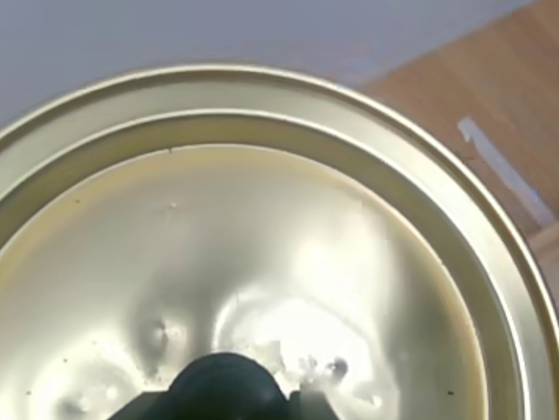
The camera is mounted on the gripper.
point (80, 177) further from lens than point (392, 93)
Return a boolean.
false

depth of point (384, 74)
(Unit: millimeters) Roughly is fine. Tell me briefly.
Close to 416 mm.

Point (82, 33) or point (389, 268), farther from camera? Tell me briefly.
Point (82, 33) is farther.

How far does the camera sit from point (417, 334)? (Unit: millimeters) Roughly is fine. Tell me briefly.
157 mm.

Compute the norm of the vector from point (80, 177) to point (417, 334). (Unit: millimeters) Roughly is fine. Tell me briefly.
My estimate is 97 mm.

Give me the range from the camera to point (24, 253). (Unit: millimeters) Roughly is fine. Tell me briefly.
Approximately 157 mm.

